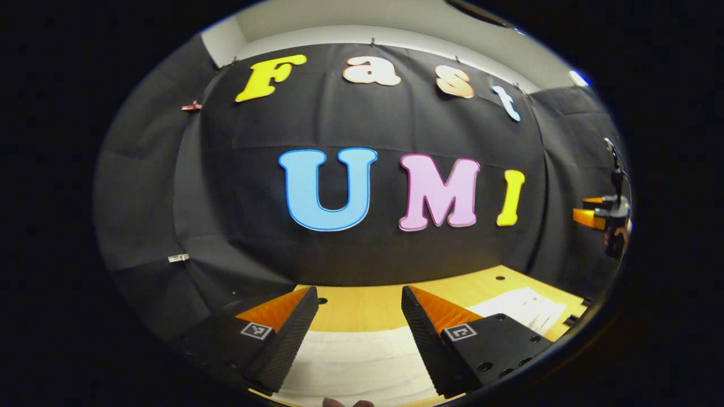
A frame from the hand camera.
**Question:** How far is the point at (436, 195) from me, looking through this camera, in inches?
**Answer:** 23 inches

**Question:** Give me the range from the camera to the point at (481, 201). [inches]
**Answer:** 24 inches

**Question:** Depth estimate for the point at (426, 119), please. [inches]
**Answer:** 22 inches

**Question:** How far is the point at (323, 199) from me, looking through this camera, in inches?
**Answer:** 22 inches

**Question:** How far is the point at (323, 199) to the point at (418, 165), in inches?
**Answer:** 13 inches

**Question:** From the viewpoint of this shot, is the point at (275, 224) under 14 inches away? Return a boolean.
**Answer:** false

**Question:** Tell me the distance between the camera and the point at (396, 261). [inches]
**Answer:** 25 inches

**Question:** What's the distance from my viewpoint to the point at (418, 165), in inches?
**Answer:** 22 inches

